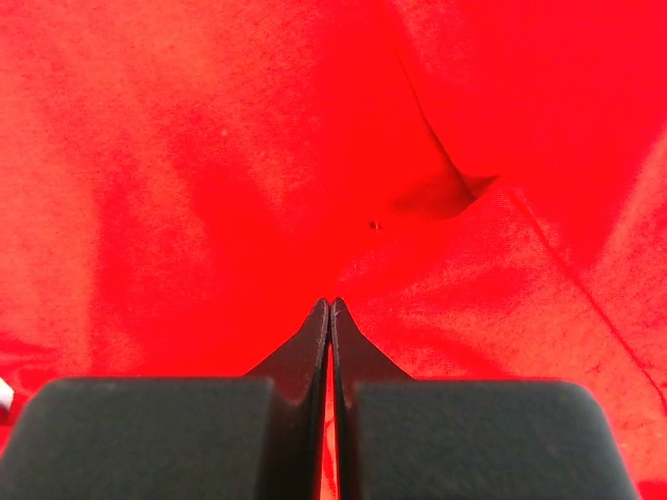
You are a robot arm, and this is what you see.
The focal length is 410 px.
Give me the depth of the spot at (59, 355). Reply in plain English.

Estimated at 20.0 cm.

Give me the depth of the spot at (463, 174). Reply in plain English.

Estimated at 15.5 cm.

Give me the depth of the spot at (412, 117). Reply in plain English.

Estimated at 14.9 cm.

Give me the depth of the spot at (144, 186). Reply in plain English.

Estimated at 16.6 cm.

Give me the depth of the spot at (221, 81). Reply in plain English.

Estimated at 15.0 cm.

Give me the depth of the spot at (451, 228). Reply in plain English.

Estimated at 16.1 cm.

How far off is the spot at (279, 254) from whoever took this picture? Reply in plain English.

Maybe 17.2 cm.

How far is the spot at (463, 174) to the spot at (412, 117)? Reply in plain English.

I'd say 2.9 cm.

